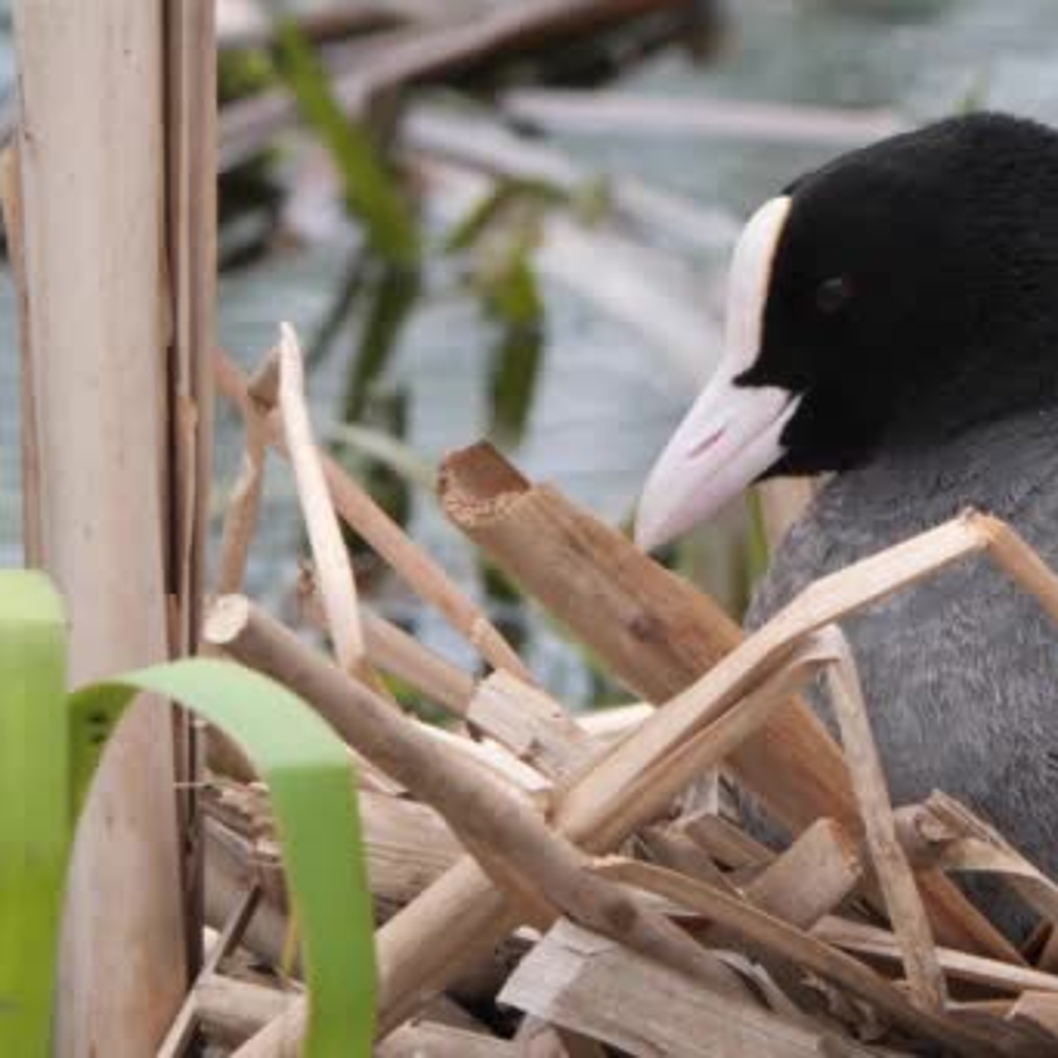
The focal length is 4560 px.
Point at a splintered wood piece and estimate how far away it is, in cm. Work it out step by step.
Pixel: (688, 638)
Opposite edges: (447, 459), (1016, 954)
Apparent size = √((1016 − 447)² + (954 − 459)²) = 754 px
Physical size ≈ 9.8 cm
Distance = focal length × physical size ÷ apparent size = 4560 × 9.8 ÷ 754 = 59.3 cm
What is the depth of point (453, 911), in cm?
56.7
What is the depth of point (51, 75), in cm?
56.4
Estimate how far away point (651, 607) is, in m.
0.595
